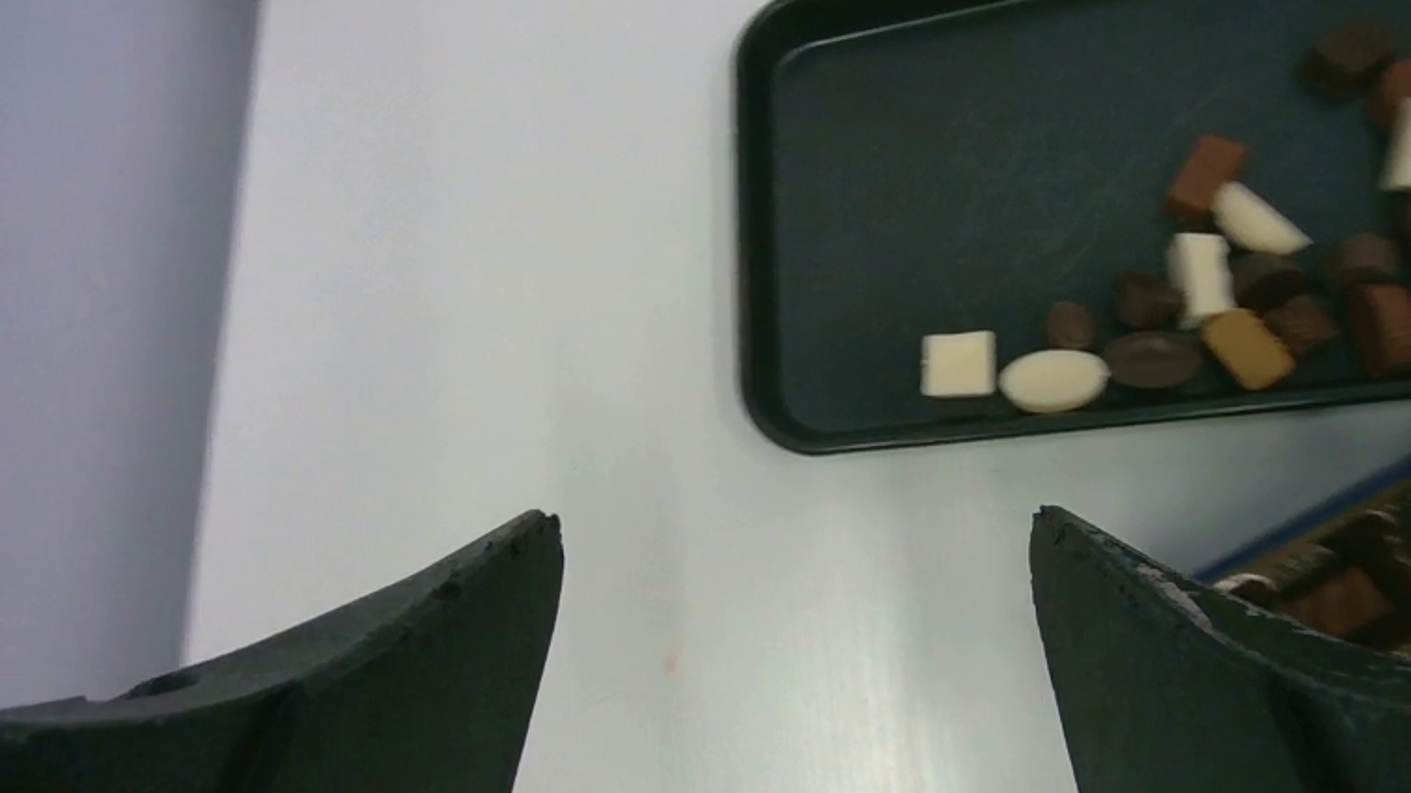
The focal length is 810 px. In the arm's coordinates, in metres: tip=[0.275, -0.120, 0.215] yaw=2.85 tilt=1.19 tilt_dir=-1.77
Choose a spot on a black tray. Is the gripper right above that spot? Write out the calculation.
Black tray: pixel (975, 112)
Going straight down, the gripper lands at: (911, 606)
Error right in the image ≈ 0.043 m
Error up in the image ≈ 0.230 m
Image right, in the arm's axes = (cos(yaw), sin(yaw)) = (cos(2.85), sin(2.85)) = (-0.958, 0.287)
Image up, in the arm's axes = (-sin(yaw), cos(yaw)) = (-0.287, -0.958)
Move = error right × image right + error up × image up = 0.043 × (-0.958, 0.287) + 0.230 × (-0.287, -0.958) = (-0.107, -0.208) m
Target = tip + move = (0.275, -0.120) + (-0.107, -0.208) = (0.168, -0.328) m
Length of the move = √((-0.107)² + (-0.208)²) = 0.234 m
Lined up (within 0.02 m)? 0.234 ≥ 0.02, so no
